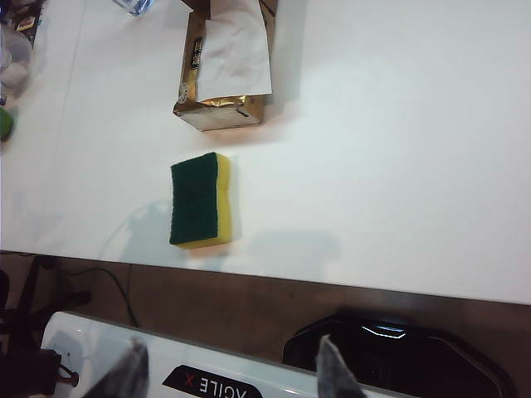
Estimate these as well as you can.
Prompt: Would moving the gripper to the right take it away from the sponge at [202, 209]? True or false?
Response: true

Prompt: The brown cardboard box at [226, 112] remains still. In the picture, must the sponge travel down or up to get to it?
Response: up

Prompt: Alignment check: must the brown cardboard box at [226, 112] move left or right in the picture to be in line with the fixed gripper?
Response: right

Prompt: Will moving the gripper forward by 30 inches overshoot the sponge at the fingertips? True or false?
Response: true

